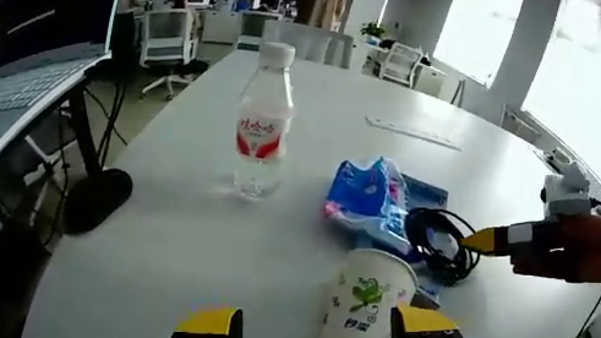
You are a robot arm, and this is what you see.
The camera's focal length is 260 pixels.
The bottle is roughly 0.049 metres across.
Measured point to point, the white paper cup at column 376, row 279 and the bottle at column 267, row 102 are 0.177 metres apart.
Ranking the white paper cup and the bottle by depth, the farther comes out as the bottle.
